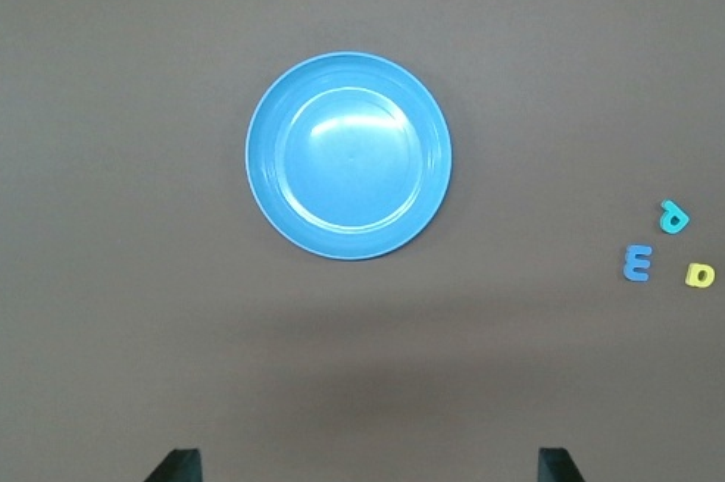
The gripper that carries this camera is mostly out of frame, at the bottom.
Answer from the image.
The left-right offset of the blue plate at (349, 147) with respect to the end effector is 5cm to the left.
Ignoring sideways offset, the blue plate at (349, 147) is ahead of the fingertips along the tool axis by 41cm.
